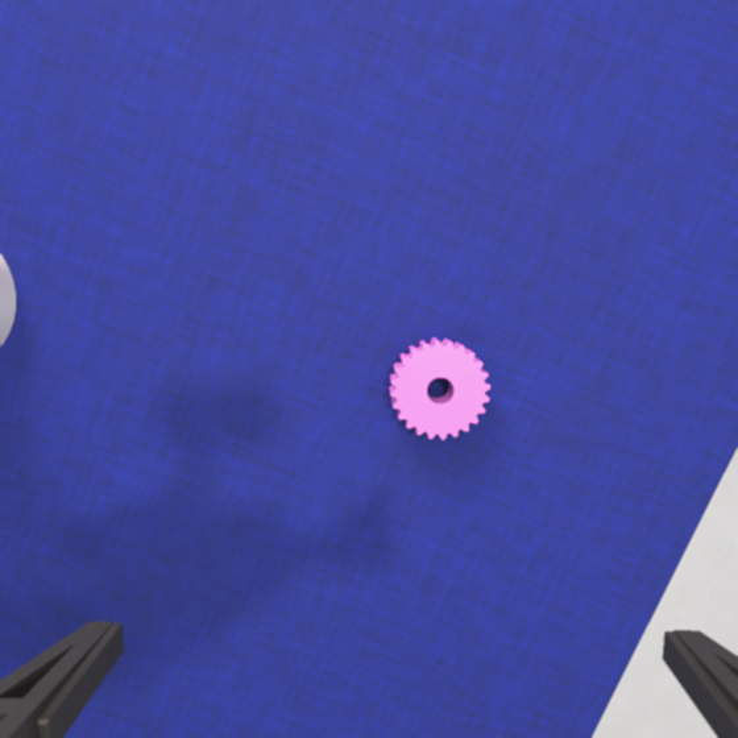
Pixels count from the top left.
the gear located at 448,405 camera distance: 0.351 m
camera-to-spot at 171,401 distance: 0.371 m
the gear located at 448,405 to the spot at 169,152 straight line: 0.213 m
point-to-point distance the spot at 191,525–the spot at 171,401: 0.077 m
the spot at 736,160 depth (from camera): 0.353 m
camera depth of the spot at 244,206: 0.356 m
